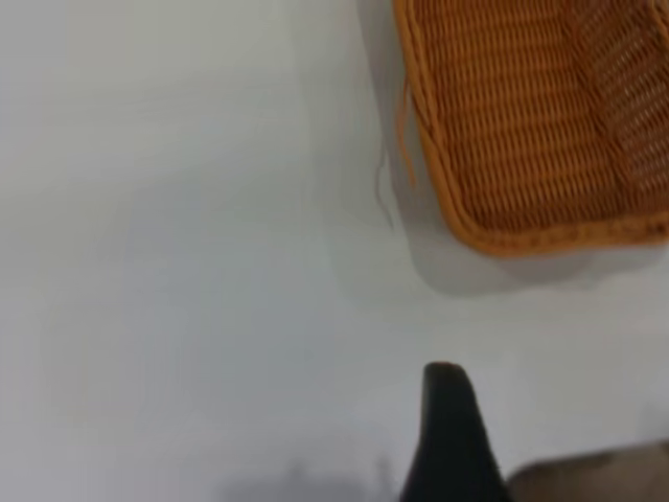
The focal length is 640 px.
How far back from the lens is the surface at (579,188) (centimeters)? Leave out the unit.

52

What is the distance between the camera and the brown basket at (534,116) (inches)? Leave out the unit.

21

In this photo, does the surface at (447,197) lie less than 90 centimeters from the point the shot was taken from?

Yes

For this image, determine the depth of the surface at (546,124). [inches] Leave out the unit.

21

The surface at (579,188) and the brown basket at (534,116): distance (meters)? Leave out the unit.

0.07

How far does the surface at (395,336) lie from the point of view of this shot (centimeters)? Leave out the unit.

48

